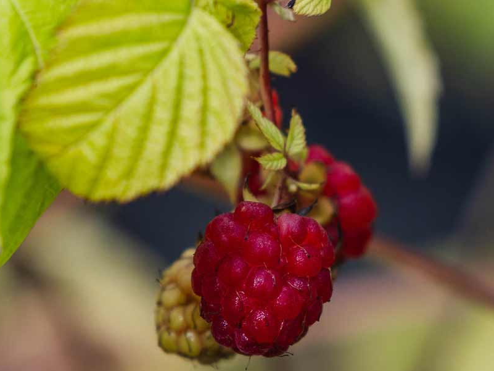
- Could you estimate how far the red raspberry at (262, 278) is from the camera? (Unit: metres) Leave out the unit.
= 0.154
- What's the actual width across the red raspberry at (262, 278)? (Unit: metres) Leave out the unit.
= 0.018
- The unripe green raspberry at (184, 316) to the red raspberry at (262, 278), how far? (Unit: metres) Leave out the unit.
= 0.017
